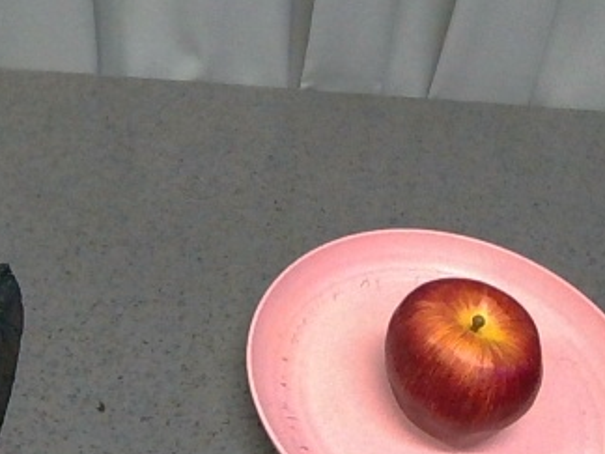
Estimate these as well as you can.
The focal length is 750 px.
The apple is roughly 76 millimeters across.
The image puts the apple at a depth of 369 millimeters.
